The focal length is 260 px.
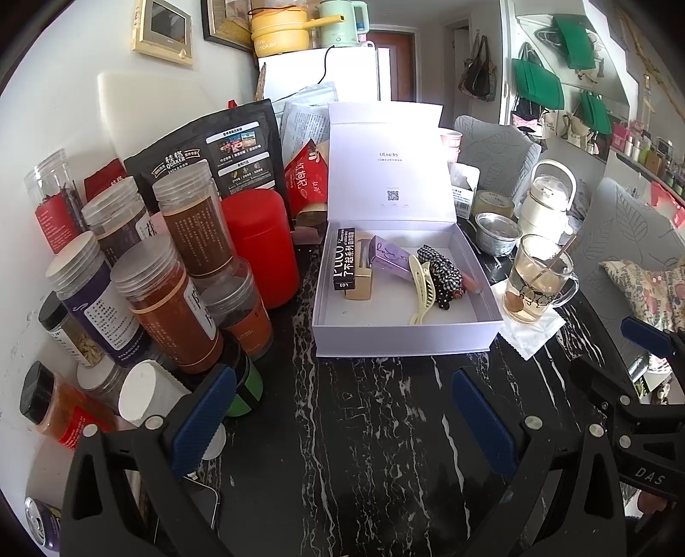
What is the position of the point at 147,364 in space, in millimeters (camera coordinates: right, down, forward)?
(-156, 60, 163)

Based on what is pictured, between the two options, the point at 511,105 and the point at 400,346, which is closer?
the point at 400,346

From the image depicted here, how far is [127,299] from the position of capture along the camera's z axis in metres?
0.145

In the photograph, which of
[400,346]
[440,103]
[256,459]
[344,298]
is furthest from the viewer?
[440,103]

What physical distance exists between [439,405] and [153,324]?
0.943ft

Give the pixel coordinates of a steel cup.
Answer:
(499,234)

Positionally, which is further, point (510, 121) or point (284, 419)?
point (510, 121)

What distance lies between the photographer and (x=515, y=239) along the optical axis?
0.383 metres

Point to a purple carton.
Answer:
[390,257]

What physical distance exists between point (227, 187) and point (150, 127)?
200 millimetres

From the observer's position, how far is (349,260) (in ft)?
1.098

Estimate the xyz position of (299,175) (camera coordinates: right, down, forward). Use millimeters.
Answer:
(-77, -215, 454)

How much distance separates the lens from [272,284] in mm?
341

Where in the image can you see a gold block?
(360,287)

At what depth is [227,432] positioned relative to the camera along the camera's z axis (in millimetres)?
244

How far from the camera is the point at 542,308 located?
28.2 cm

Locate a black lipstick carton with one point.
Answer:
(345,257)

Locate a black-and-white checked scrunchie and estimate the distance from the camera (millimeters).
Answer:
(443,274), 341 millimeters

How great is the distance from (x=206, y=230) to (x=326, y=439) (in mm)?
237

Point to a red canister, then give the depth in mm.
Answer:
(261,249), 302 mm

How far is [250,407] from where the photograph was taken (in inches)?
10.08

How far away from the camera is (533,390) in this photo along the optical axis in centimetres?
24.7

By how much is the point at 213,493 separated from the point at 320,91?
29.67 inches
